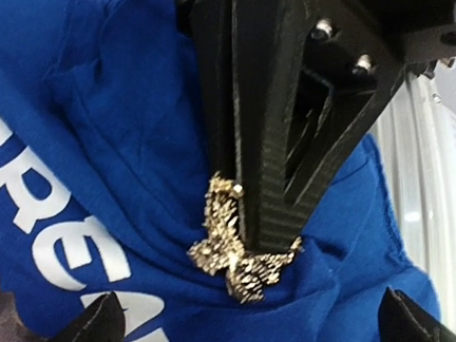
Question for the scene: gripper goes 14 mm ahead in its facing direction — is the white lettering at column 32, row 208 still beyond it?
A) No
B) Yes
B) Yes
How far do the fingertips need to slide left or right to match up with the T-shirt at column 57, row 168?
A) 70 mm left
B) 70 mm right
A) 70 mm left
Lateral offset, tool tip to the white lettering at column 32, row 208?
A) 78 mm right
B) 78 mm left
B) 78 mm left
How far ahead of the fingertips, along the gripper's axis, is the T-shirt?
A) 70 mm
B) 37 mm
B) 37 mm
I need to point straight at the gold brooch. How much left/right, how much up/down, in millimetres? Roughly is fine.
1 mm left; 9 mm up.
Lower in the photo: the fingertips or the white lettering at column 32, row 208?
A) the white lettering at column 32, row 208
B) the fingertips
B) the fingertips
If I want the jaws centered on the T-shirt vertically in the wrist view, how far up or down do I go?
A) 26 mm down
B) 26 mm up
B) 26 mm up
